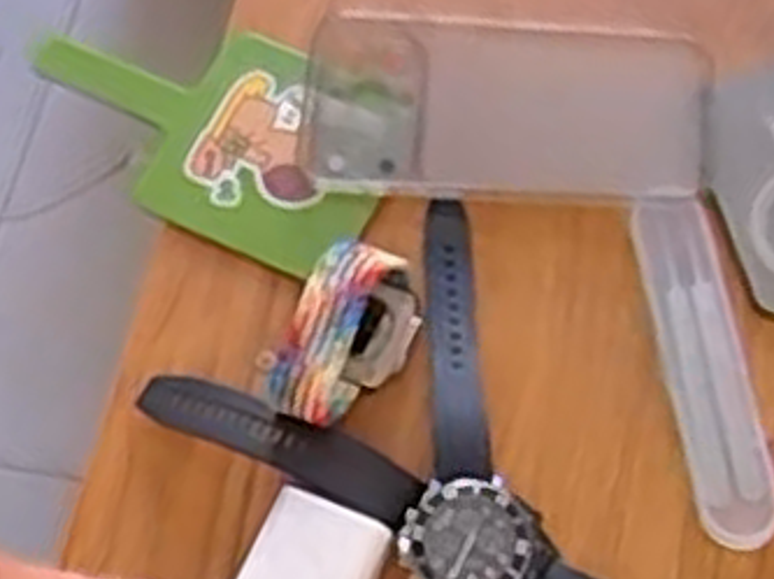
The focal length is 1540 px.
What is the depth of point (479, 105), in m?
0.603
